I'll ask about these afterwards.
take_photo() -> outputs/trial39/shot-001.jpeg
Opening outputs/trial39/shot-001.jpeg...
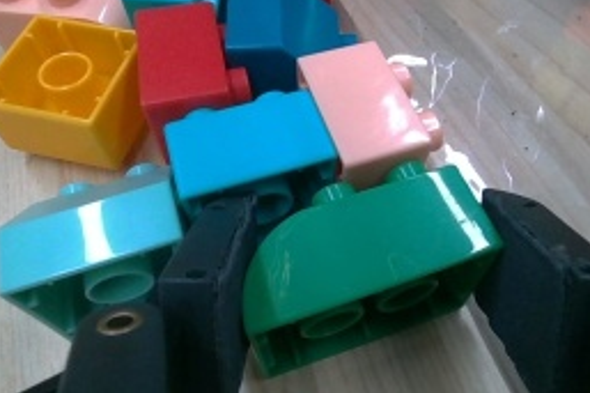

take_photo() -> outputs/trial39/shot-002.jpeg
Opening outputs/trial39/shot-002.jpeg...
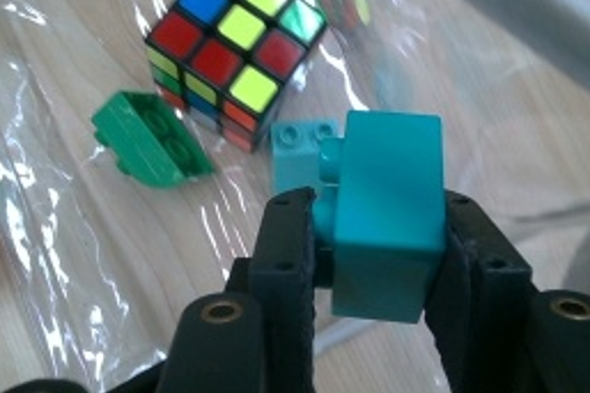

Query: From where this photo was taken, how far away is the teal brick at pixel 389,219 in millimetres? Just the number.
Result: 92
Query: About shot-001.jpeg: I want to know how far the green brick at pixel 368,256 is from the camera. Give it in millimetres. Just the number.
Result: 76
